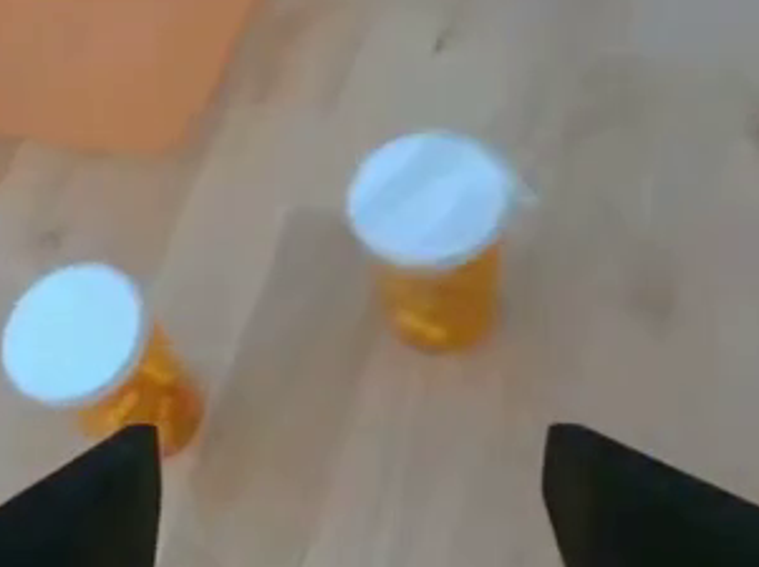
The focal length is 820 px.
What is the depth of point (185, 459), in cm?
28.3
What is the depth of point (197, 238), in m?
0.326
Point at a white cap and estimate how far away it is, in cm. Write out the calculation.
Pixel: (76, 326)
Endpoints: (20, 391), (129, 282)
Span in pixels = sqrt((129 - 20)^2 + (391 - 282)^2) = 154 px
Real span: about 4.4 cm
Distance = focal length * real span / span in pixels = 820 * 4.4 / 154 = 23.4 cm
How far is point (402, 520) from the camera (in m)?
0.255
